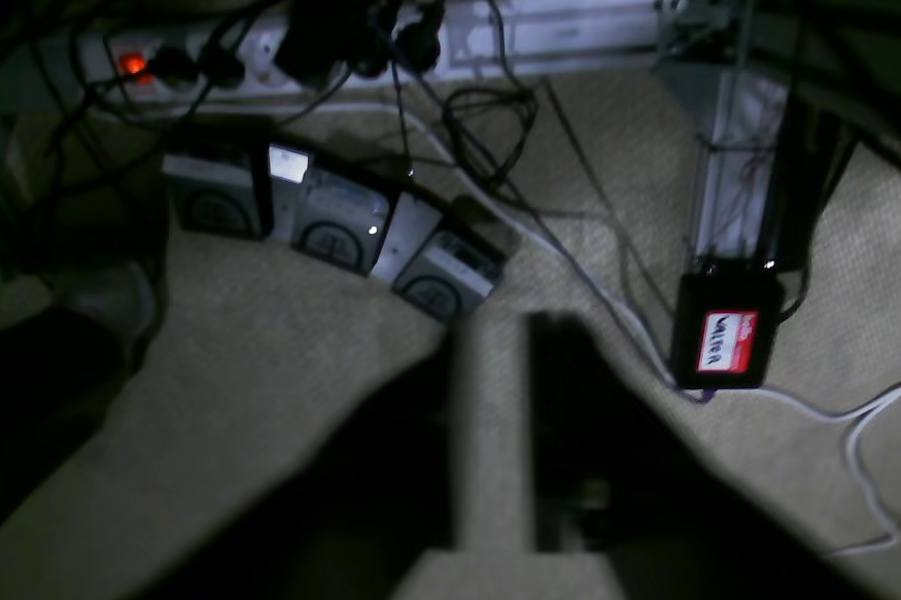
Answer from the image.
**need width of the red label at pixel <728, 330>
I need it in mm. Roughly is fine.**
roughly 57 mm

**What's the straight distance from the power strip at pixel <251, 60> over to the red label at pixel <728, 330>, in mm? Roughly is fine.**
roughly 506 mm

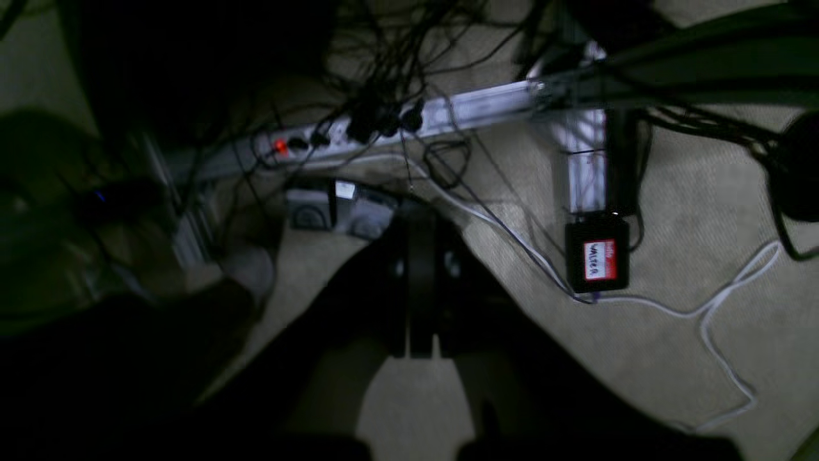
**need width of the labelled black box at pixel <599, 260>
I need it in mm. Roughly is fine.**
roughly 106 mm

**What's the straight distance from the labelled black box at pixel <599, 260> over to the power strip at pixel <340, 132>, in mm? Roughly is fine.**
roughly 504 mm

